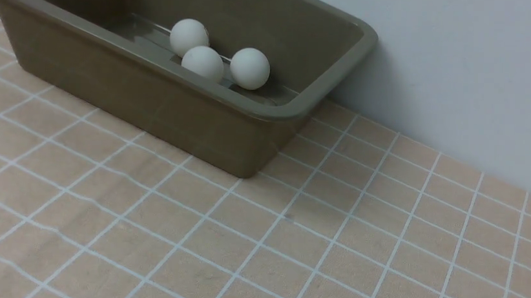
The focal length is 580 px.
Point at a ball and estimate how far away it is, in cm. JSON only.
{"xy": [250, 63], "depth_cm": 57.1}
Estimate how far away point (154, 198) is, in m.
0.458
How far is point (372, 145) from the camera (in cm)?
59.0
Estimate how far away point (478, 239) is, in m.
0.521
